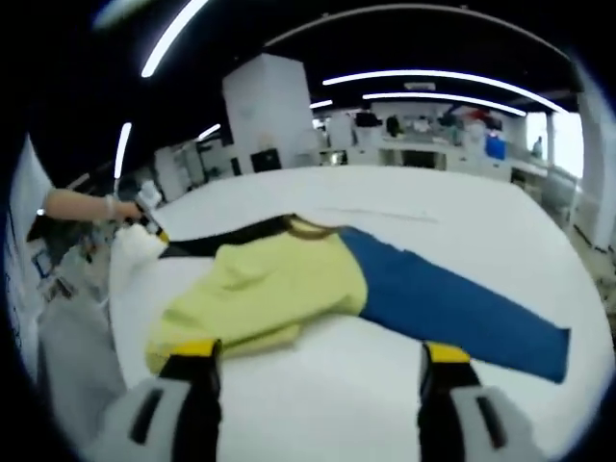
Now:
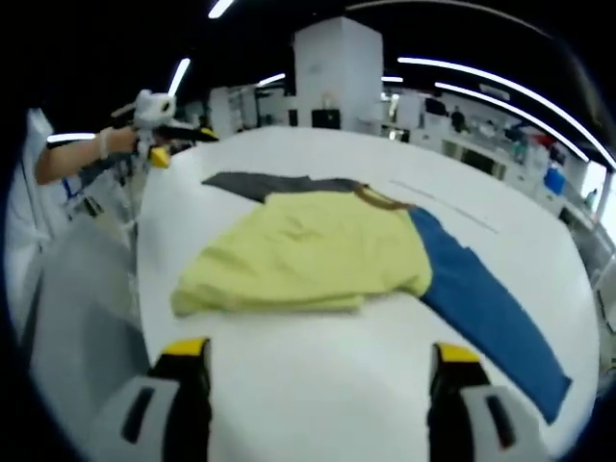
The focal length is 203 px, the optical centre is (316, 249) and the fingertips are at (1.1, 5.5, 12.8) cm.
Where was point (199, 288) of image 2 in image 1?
[164, 346]
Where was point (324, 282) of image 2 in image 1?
[262, 322]
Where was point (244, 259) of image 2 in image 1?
[196, 314]
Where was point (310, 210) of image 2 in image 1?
[249, 258]
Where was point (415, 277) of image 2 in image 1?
[347, 297]
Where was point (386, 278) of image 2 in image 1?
[317, 306]
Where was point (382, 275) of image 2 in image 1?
[316, 303]
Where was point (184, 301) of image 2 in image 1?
[156, 360]
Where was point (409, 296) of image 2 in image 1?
[346, 316]
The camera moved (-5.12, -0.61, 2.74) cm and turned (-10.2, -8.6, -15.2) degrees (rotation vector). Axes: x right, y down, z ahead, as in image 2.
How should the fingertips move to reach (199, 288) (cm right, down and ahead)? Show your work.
Match in image 1: (164, 346)
Lens distortion: too large to triangulate
Depth by eye ≈ 19.0 cm
Right of the camera ≈ -12.6 cm
Down from the camera ≈ 4.2 cm
Offset = (right, down, depth) - fingertips = (-12.6, 4.2, 19.0) - (1.1, 5.5, 12.8) = (-13.7, -1.3, 6.2) cm
Is that point where the fingertips would close? no
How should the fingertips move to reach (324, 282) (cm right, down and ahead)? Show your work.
Match in image 1: (262, 322)
Lens distortion: too large to triangulate
Depth by eye ≈ 21.6 cm
Right of the camera = (x - centre x) * depth / focal length = (324 - 316) * 21.6 / 203 = 0.9 cm
Down from the camera = (y - centre y) * depth / focal length = (282 - 249) * 21.6 / 203 = 3.5 cm
Offset = (right, down, depth) - fingertips = (0.9, 3.5, 21.6) - (1.1, 5.5, 12.8) = (-0.2, -2.0, 8.8) cm
Is that point where the fingertips would close? no
